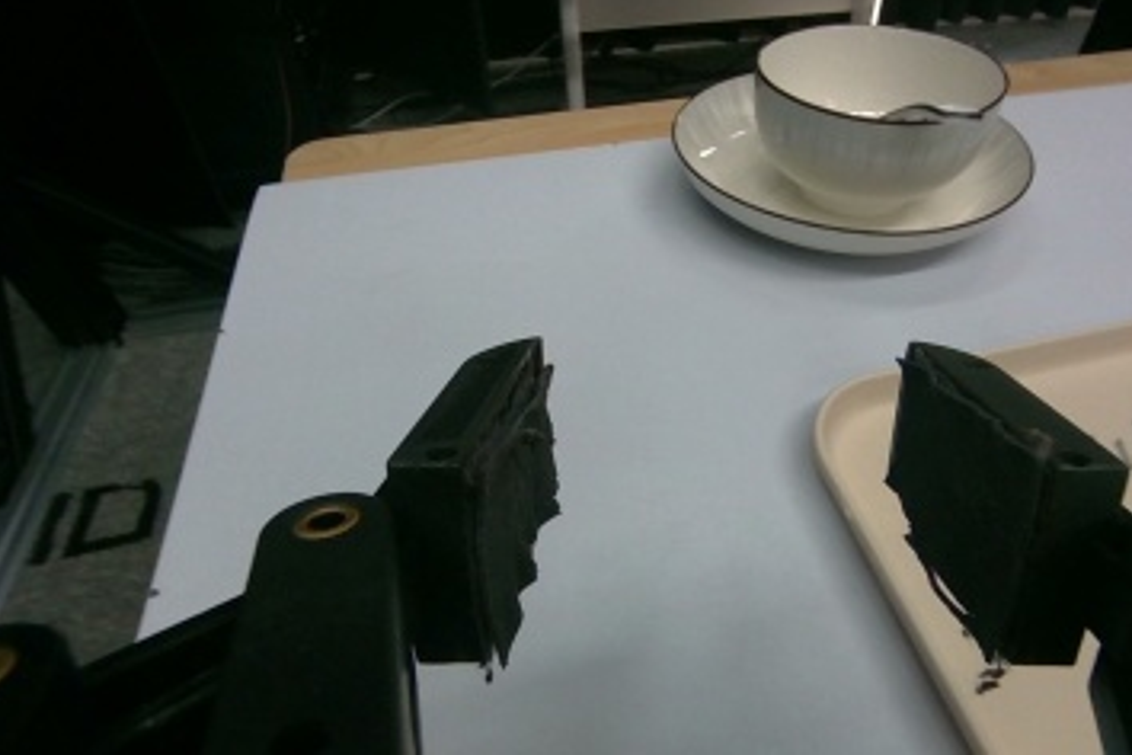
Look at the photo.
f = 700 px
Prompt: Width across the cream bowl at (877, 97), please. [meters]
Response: It measures about 0.101 m.

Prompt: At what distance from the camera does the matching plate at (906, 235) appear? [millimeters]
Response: Estimated at 295 mm.

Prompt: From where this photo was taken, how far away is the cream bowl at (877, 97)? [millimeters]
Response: Its depth is about 366 mm.

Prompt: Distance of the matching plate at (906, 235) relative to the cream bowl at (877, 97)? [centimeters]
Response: 11.3 cm or so.

